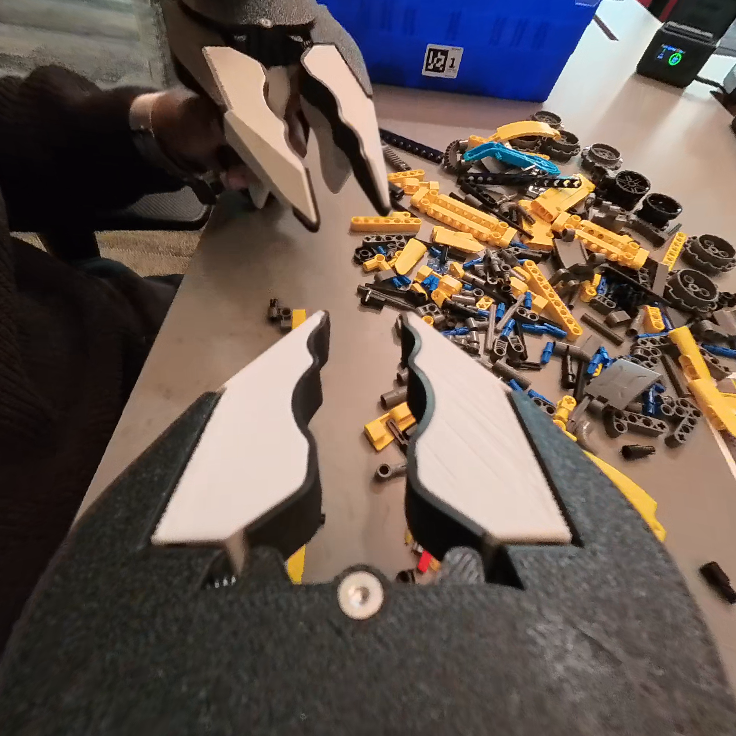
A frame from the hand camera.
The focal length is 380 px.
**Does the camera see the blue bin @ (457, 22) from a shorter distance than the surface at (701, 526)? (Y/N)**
N

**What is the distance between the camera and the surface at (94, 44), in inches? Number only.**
77.1

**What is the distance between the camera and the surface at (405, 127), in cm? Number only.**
38.9

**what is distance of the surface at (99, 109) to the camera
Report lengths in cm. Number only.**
26.7

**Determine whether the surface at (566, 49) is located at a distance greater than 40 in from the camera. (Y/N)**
N

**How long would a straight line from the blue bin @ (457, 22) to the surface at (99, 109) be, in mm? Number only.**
349

